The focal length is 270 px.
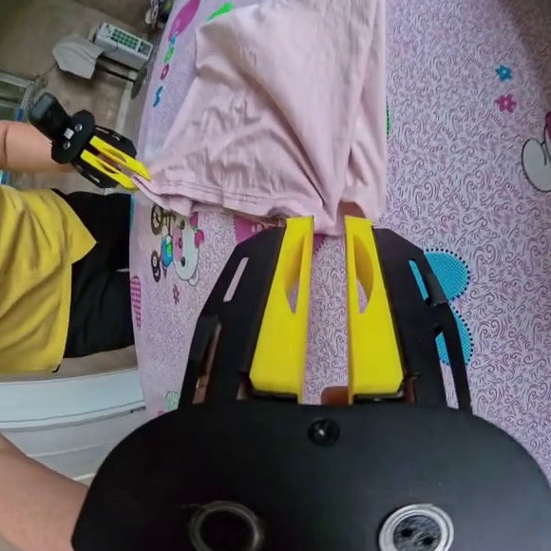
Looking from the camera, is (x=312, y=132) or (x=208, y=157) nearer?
(x=312, y=132)

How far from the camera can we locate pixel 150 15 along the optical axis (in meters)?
1.733

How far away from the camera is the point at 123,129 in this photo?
230.3cm

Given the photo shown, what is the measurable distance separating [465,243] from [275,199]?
6.69 inches

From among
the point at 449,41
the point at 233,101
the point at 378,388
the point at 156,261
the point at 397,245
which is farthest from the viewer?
the point at 156,261

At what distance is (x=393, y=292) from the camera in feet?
0.259

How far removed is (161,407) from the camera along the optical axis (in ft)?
1.679

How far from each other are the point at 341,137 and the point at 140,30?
3.447m

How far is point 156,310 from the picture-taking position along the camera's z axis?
1.552 ft

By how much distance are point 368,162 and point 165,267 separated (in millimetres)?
358

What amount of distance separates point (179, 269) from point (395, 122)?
34.9 cm

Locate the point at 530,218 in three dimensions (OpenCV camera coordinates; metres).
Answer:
(0.168, -0.030, 0.122)

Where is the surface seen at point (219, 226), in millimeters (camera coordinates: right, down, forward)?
(-70, -59, 329)

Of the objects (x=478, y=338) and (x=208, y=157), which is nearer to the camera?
(x=478, y=338)

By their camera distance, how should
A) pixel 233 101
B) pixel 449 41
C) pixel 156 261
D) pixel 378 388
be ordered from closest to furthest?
pixel 378 388
pixel 449 41
pixel 233 101
pixel 156 261

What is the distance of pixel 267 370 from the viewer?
0.227 feet

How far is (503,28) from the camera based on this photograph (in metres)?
0.097

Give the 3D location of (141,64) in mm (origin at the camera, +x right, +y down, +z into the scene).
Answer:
(-1517, -2061, 2061)

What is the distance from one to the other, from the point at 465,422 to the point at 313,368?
21.2cm

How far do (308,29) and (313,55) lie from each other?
0.044m

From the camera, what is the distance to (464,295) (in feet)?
0.524

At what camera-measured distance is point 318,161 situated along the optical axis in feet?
0.683

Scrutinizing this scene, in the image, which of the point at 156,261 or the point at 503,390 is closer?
the point at 503,390
